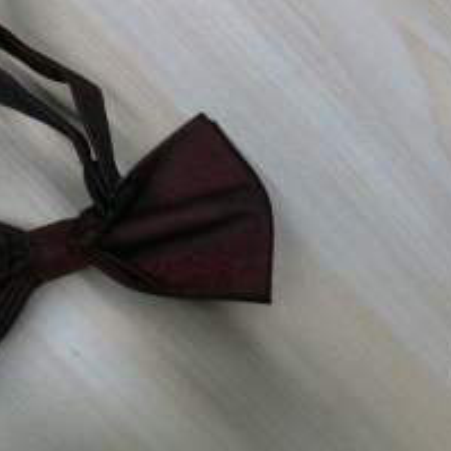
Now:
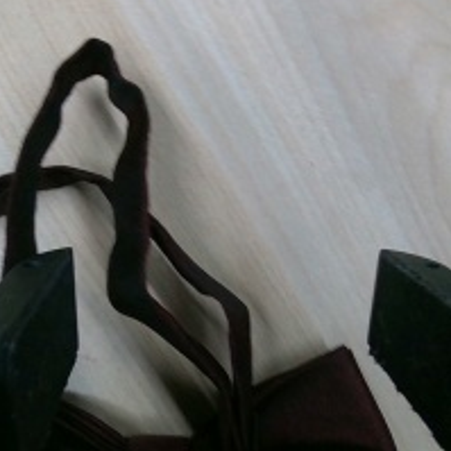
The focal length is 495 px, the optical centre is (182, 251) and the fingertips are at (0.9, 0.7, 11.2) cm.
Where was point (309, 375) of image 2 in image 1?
[174, 146]
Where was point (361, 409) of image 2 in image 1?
[225, 159]
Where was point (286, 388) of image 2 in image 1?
[157, 162]
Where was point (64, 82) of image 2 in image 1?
out of view
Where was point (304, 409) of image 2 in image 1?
[174, 172]
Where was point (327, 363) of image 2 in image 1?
[189, 132]
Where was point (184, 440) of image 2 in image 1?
[72, 220]
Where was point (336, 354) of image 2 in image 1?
[196, 122]
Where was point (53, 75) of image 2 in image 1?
out of view
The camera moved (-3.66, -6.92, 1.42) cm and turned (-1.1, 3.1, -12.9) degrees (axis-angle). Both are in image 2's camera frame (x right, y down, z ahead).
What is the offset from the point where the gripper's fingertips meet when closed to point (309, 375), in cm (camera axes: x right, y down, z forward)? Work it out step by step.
In image 1: (174, 146)
Lens distortion: small
Without the rotation = (174, 146) rotated by (1.1, -3.1, 12.9) degrees = (172, 134)
Shift in y = 134 - 375 = -241 px
Pixels from centre = 134 - 251 = -117 px
Depth = (focal length * move down - pixels from centre * move ahead) / shift = (495 * (-6.92) - (-117) * 1.42) / (-241) = (-3425.4 - (-166.14)) / (-241) = -3259.26 / (-241) = 13.5 cm
Right of the camera = (x - centre x) * depth / focal length = (309 - 182) * 13.5 / 495 = 3.5 cm
Down from the camera = (y - centre y) * depth / focal length = (375 - 251) * 13.5 / 495 = 3.4 cm
Offset = (right, down, depth) - fingertips = (3.5, 3.4, 13.5) - (0.9, 0.7, 11.2) = (2.6, 2.7, 2.3) cm
Would closing now pinch that exact spot? no
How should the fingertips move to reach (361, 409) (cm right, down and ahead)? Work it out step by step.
In image 1: (225, 159)
Lens distortion: small
Without the rotation = (225, 159) rotated by (1.1, -3.1, 12.9) degrees = (219, 159)
Shift in y = 159 - 409 = -250 px
Pixels from centre = 159 - 251 = -92 px
Depth = (focal length * move down - pixels from centre * move ahead) / shift = (495 * (-6.92) - (-92) * 1.42) / (-250) = (-3425.4 - (-130.64)) / (-250) = -3294.76 / (-250) = 13.2 cm
Right of the camera = (x - centre x) * depth / focal length = (361 - 182) * 13.2 / 495 = 4.8 cm
Down from the camera = (y - centre y) * depth / focal length = (409 - 251) * 13.2 / 495 = 4.2 cm
Offset = (right, down, depth) - fingertips = (4.8, 4.2, 13.2) - (0.9, 0.7, 11.2) = (3.9, 3.5, 2.0) cm
Would closing now pinch that exact spot? no
